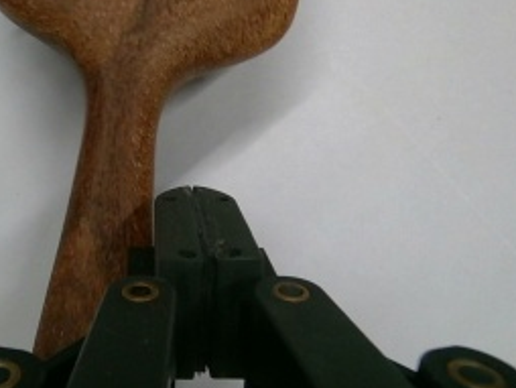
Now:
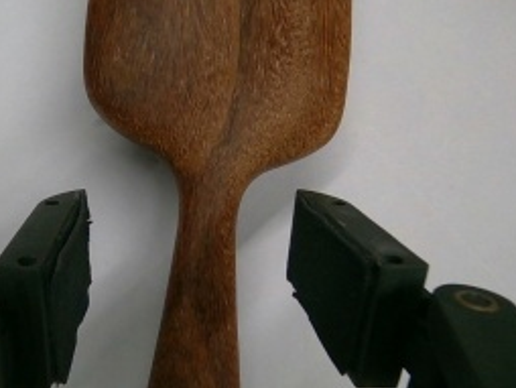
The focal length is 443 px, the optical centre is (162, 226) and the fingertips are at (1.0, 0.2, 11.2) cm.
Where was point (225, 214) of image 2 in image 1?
[137, 118]
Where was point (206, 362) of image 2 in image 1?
[103, 299]
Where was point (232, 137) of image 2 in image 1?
[147, 21]
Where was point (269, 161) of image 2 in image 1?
[196, 56]
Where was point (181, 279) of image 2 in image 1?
[80, 197]
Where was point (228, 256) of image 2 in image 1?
[140, 171]
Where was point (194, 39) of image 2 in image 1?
out of view
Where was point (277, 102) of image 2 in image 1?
out of view
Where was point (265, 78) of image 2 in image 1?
out of view
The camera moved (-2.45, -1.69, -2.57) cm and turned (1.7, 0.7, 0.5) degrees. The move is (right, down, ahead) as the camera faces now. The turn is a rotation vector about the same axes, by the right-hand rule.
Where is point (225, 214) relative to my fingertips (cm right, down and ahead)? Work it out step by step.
Match in image 1: (137, 118)
Lens distortion: small
Without the rotation = (137, 118) rotated by (-1.7, -0.7, -0.5) degrees = (131, 132)
Disparity in x = 131 − 225 = -94 px
Pixels from centre = 131 − 162 = -31 px
Depth = (focal length × move right − pixels from centre × move ahead) ÷ disparity = (443 × (-2.45) − (-31) × (-2.57)) ÷ (-94) = (-1085.35 − 79.67) ÷ (-94) = -1165.02 ÷ (-94) = 12.4 cm
Right of the camera = (x − centre x) × depth ÷ focal length = (225 − 162) × 12.4 ÷ 443 = 1.8 cm
Down from the camera = (y − centre y) × depth ÷ focal length = (214 − 226) × 12.4 ÷ 443 = -0.3 cm
From the fingertips = (right, down, depth) − fingertips = (1.8, -0.3, 12.4) − (1.0, 0.2, 11.2) = (0.8, -0.5, 1.2) cm
Between the fingers? maybe
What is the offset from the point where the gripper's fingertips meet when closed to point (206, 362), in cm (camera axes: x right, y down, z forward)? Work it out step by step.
Match in image 1: (103, 299)
Lens distortion: small
Without the rotation = (103, 299) rotated by (-1.7, -0.7, -0.5) degrees = (98, 313)
Disparity in x = 98 − 206 = -108 px
Pixels from centre = 98 − 162 = -64 px
Depth = (focal length × move right − pixels from centre × move ahead) ÷ disparity = (443 × (-2.45) − (-64) × (-2.57)) ÷ (-108) = (-1085.35 − 164.48) ÷ (-108) = -1249.83 ÷ (-108) = 11.6 cm
Right of the camera = (x − centre x) × depth ÷ focal length = (206 − 162) × 11.6 ÷ 443 = 1.2 cm
Down from the camera = (y − centre y) × depth ÷ focal length = (362 − 226) × 11.6 ÷ 443 = 3.6 cm
From the fingertips = (right, down, depth) − fingertips = (1.2, 3.6, 11.6) − (1.0, 0.2, 11.2) = (0.2, 3.4, 0.4) cm
Between the fingers? no
